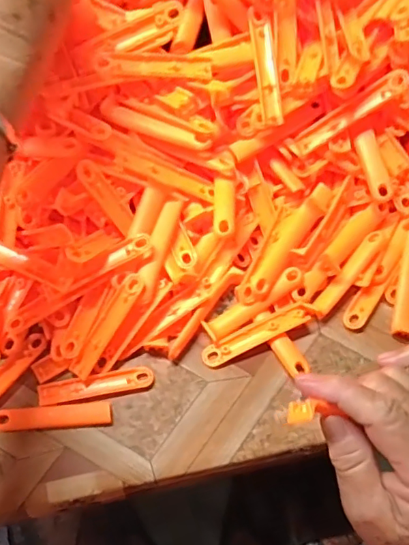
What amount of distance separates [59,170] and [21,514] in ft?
0.736

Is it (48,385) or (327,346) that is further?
(327,346)

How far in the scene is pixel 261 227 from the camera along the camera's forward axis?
388 mm

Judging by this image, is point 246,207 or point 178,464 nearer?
point 178,464

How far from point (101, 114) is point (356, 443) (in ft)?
0.872

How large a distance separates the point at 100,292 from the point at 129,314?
2.5 centimetres

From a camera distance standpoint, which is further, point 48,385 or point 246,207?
point 246,207

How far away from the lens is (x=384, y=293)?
1.241ft

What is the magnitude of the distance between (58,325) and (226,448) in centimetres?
13.8

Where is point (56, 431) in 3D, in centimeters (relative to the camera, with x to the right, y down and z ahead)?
(-9.8, 10.5, 31.5)

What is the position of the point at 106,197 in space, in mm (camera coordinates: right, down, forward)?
(-65, -43, 345)

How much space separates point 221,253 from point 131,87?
127 millimetres

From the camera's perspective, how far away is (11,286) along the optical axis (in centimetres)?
33.9

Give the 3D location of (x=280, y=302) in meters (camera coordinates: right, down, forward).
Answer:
(0.051, 0.025, 0.367)

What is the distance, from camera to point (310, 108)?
406 millimetres

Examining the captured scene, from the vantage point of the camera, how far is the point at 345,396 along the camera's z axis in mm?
254

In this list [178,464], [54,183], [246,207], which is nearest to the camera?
[178,464]

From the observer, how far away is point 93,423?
31.5 cm

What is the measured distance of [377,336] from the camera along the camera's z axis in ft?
1.203

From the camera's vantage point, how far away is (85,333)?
1.083ft

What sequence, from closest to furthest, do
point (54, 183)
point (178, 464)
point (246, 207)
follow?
point (178, 464)
point (54, 183)
point (246, 207)

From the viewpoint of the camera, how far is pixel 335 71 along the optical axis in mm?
383

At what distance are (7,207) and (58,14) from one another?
114 mm
